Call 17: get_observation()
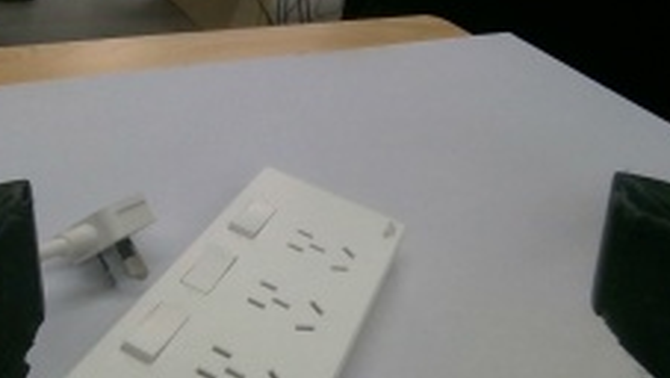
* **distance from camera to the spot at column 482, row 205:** 43.0 cm
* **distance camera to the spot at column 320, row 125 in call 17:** 46.3 cm
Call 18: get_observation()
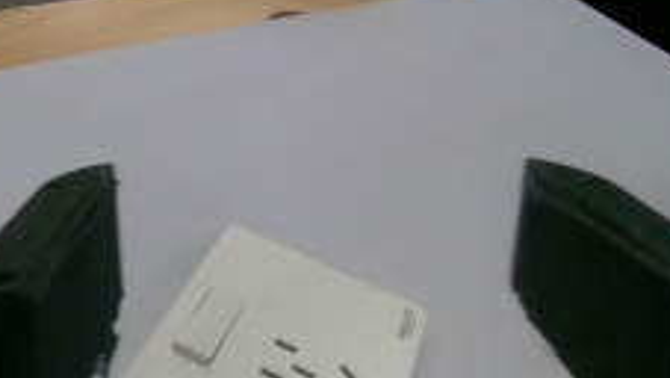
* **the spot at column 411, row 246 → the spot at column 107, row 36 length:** 24.2 cm
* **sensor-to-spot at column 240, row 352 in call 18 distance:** 21.4 cm
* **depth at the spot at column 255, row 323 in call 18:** 22.4 cm
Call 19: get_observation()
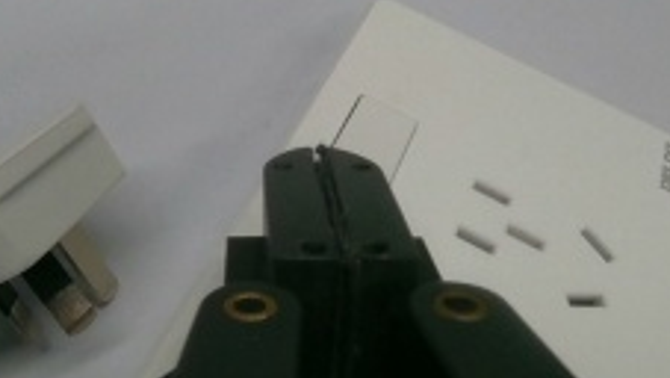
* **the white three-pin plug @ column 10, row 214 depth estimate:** 9.3 cm
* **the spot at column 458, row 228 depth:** 13.0 cm
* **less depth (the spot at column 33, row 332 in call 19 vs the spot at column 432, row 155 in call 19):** The spot at column 33, row 332 in call 19
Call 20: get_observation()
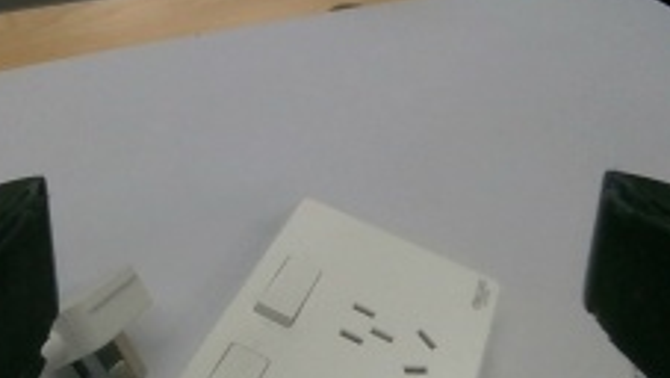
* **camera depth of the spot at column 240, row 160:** 31.0 cm
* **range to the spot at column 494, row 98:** 40.0 cm
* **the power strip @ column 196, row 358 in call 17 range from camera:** 24.3 cm
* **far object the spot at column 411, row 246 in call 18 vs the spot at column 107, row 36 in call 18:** The spot at column 107, row 36 in call 18
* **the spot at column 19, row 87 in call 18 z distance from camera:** 31.6 cm
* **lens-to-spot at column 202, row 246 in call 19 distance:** 13.9 cm
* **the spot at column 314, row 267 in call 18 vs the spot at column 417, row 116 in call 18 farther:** The spot at column 417, row 116 in call 18
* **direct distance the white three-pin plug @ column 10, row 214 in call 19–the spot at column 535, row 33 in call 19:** 16.8 cm
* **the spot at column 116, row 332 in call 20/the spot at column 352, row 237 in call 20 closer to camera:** The spot at column 116, row 332 in call 20
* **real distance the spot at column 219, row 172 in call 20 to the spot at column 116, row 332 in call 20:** 12.0 cm
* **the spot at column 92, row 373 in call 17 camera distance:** 22.5 cm
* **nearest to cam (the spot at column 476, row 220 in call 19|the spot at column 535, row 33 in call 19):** The spot at column 476, row 220 in call 19
